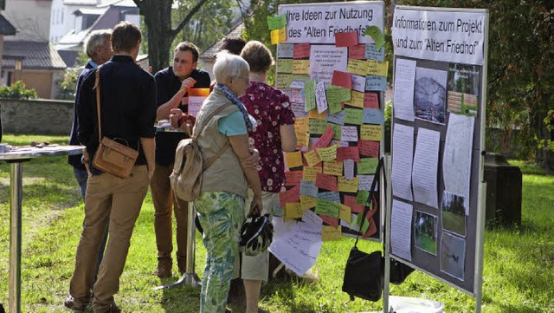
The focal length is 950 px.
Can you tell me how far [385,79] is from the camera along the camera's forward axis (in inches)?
261

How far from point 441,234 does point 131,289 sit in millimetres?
2974

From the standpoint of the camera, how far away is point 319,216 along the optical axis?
7.10 m

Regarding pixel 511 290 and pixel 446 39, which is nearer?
pixel 446 39

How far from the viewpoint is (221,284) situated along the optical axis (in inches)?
224

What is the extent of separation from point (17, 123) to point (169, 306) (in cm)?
3286

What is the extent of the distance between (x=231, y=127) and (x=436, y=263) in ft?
4.97

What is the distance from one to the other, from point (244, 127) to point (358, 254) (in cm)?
136

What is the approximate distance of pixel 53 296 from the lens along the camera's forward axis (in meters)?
7.38

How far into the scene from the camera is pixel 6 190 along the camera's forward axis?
1631 centimetres

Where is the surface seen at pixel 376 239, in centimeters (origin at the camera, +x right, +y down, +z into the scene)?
(71, 59, 675)

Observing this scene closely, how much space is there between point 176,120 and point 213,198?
124 centimetres

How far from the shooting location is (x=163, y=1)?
25344mm

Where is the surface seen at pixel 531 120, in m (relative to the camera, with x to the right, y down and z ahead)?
(2.92, -0.41, 10.95)

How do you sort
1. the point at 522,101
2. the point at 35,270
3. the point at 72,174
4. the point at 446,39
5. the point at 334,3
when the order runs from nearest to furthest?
1. the point at 446,39
2. the point at 334,3
3. the point at 35,270
4. the point at 522,101
5. the point at 72,174

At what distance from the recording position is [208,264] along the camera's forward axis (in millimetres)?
5809

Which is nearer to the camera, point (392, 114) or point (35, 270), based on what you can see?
point (392, 114)

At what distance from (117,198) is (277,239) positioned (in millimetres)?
1446

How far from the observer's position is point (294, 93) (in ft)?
23.6

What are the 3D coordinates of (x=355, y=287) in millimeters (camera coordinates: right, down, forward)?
(521, 870, 6336)

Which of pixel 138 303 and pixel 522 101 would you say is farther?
pixel 522 101

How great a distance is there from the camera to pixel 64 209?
543 inches

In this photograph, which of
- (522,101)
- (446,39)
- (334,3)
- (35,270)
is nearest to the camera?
(446,39)
